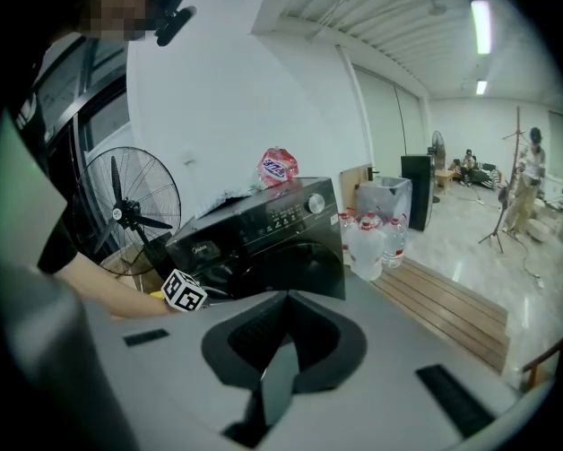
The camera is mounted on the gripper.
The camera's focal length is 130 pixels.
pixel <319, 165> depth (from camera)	1282 mm.
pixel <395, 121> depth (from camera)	1767 mm.
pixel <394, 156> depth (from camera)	1973 mm.
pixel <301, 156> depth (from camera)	1188 mm.
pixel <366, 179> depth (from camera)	1534 mm.
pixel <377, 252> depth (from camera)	879 mm.
